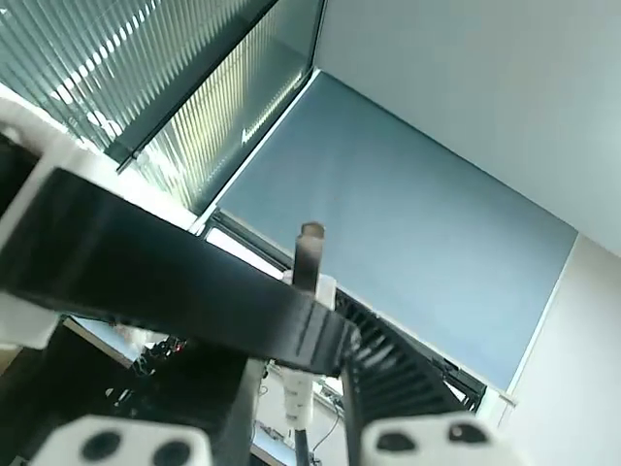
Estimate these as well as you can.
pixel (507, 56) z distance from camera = 1.38 meters
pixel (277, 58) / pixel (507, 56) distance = 0.76 meters
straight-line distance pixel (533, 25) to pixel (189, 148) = 1.10 meters
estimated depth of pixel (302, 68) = 1.80 meters
